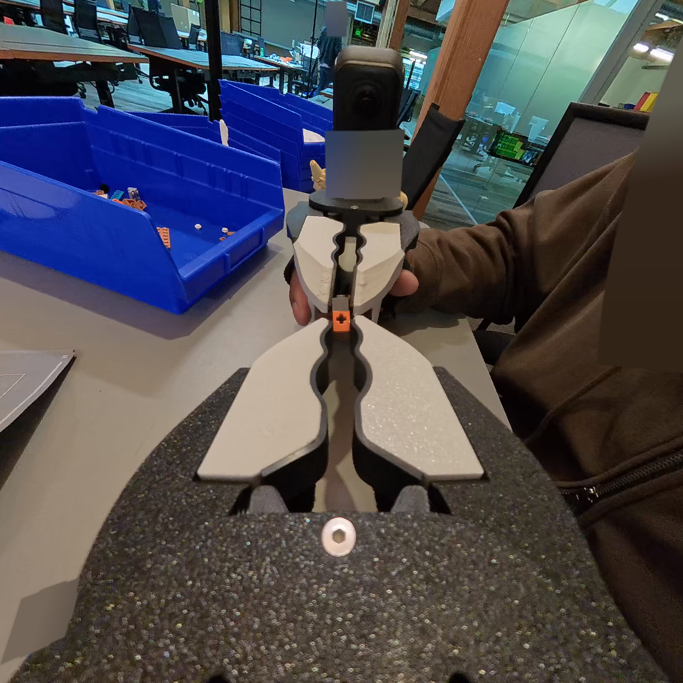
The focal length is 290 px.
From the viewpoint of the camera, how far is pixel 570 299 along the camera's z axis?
0.918ft

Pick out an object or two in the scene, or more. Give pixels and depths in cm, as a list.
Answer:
- blue bin [207, 255]: 26.8 cm

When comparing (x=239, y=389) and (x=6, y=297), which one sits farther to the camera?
(x=6, y=297)

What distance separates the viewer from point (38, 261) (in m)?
0.280

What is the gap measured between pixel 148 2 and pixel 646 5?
20.072 ft

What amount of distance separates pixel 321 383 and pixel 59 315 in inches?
10.97

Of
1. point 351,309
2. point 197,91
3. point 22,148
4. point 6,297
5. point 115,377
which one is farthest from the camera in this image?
point 197,91

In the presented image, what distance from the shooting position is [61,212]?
221 mm

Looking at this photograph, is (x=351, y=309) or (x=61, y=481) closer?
(x=351, y=309)

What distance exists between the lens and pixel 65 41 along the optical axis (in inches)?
72.79

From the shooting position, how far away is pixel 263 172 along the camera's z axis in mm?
357

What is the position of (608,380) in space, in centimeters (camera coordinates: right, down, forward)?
(20.5, 3.0, 22.0)

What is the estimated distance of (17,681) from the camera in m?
0.039

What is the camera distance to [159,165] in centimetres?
38.4

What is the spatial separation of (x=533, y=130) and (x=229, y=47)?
462.4 cm

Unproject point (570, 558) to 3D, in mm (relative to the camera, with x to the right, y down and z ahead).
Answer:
(40, 38, 51)

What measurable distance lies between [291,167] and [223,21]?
694.3 centimetres

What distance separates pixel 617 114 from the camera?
0.609 m
